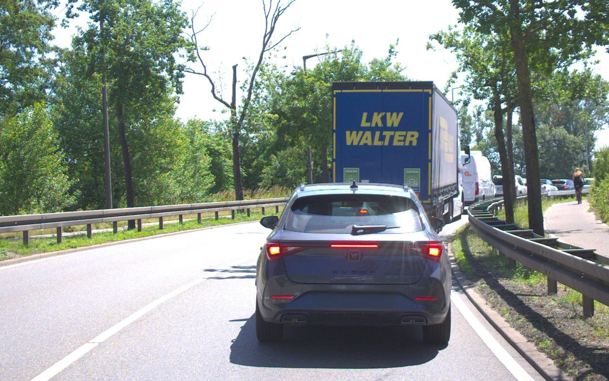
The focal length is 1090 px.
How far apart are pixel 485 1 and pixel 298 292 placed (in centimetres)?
1098

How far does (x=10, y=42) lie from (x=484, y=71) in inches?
1342

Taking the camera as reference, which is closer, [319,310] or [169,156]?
[319,310]

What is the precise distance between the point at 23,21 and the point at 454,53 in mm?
33248

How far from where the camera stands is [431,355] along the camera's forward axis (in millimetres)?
9389

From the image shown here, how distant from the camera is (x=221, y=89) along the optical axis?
42.6 meters

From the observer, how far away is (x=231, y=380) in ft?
26.6

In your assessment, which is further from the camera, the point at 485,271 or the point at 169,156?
the point at 169,156

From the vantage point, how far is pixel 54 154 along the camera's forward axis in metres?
40.7

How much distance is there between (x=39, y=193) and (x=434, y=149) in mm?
19114

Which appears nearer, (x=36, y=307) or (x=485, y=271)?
(x=36, y=307)

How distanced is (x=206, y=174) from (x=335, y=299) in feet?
151

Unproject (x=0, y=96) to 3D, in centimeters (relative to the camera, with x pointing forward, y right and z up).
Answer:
(5590, -1551, 477)

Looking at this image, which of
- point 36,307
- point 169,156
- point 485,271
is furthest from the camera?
point 169,156

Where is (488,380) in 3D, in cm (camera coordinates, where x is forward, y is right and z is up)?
(833, 140, -144)

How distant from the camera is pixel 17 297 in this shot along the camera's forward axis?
543 inches

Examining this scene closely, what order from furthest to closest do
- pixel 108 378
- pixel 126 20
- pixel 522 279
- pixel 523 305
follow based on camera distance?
pixel 126 20, pixel 522 279, pixel 523 305, pixel 108 378

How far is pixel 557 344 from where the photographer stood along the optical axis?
9227 mm

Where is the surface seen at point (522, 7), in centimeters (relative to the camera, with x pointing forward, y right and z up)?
(1916, 381, 317)

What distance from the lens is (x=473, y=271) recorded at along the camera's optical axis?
650 inches

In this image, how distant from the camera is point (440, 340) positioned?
9592 millimetres

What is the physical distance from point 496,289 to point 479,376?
17.3 feet

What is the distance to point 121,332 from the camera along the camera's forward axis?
34.9 ft
